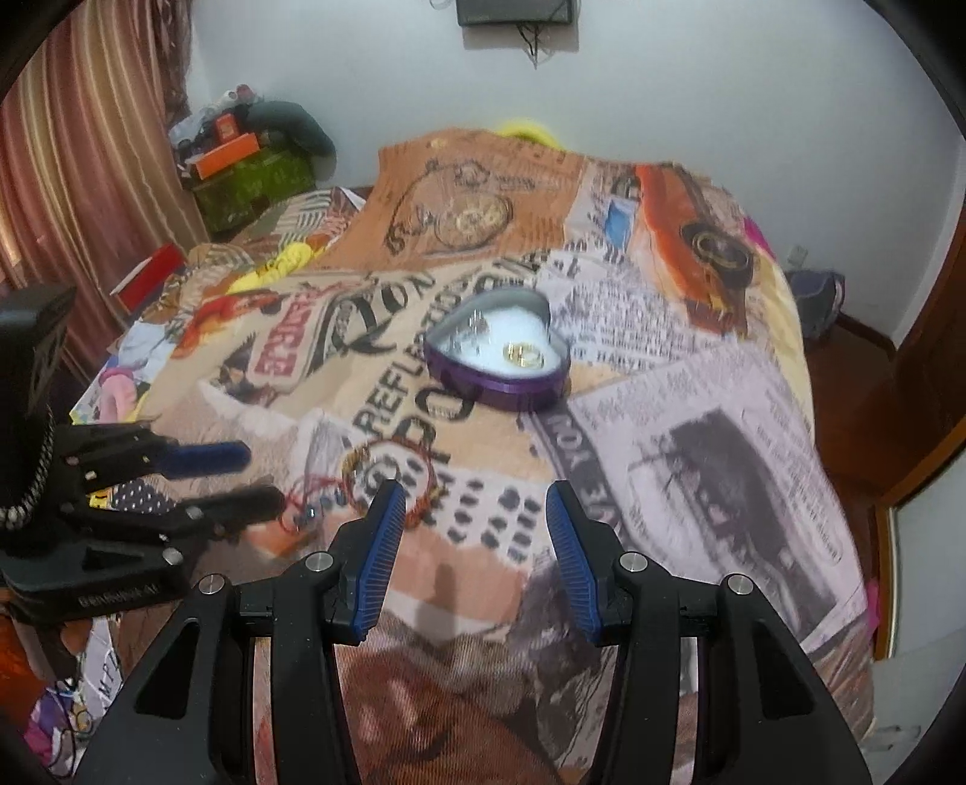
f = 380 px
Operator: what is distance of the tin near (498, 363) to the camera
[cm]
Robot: ~24.9 cm
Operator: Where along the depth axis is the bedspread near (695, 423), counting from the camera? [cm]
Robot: ~21.9 cm
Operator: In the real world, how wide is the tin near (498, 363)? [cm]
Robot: ~8.9 cm
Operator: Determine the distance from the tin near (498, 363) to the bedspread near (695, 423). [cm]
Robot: ~14.1 cm
